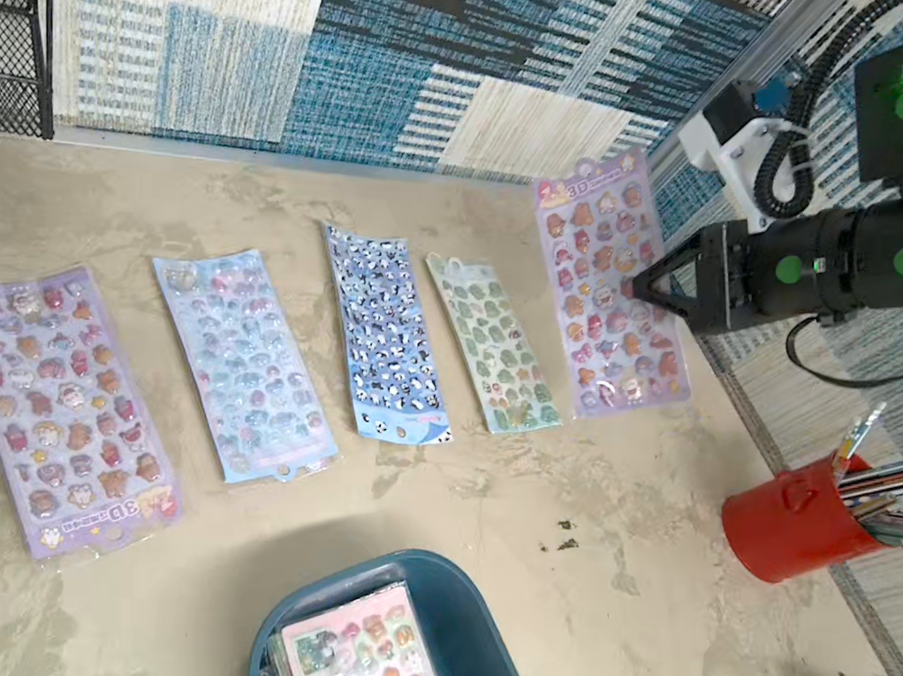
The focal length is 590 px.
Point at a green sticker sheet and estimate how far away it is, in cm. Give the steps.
Position in the image: (516, 396)
Opposite edges: (464, 262), (527, 431)
Span in the image = sqrt((527 - 464)^2 + (431 - 262)^2) = 180 px
Physical span ≈ 18.7 cm
Depth = focal length * physical span / span in the image = 590 * 18.7 / 180 = 61.3 cm
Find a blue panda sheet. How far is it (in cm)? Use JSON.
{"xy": [386, 341], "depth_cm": 54.1}
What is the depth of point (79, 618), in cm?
34.7
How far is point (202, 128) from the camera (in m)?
0.580
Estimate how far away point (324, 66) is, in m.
0.571
